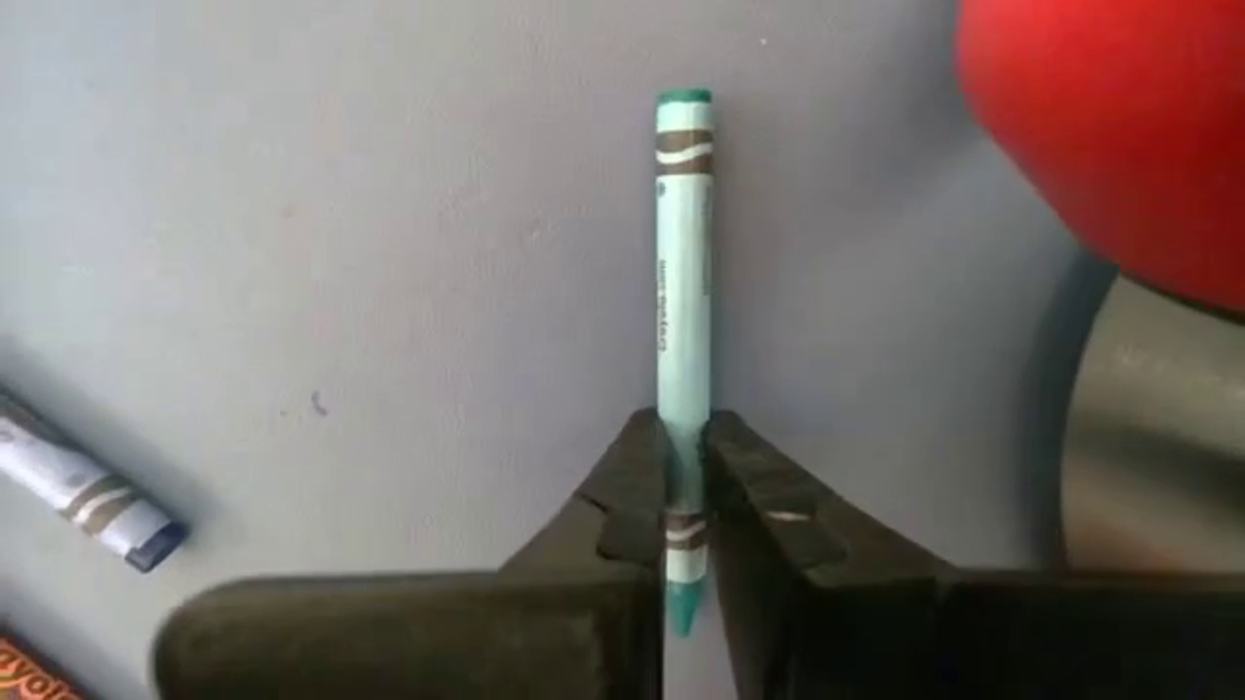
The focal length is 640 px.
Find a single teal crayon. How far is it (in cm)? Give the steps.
Position in the image: (679, 253)
Endpoints: (684, 92), (684, 634)
Span in pixels = 634 − 92 = 542 px
Real span ≈ 8.4 cm
Depth = focal length × real span ÷ span in pixels = 640 × 8.4 ÷ 542 = 9.9 cm
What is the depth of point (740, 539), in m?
0.079
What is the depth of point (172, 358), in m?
0.099
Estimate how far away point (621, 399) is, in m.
0.100
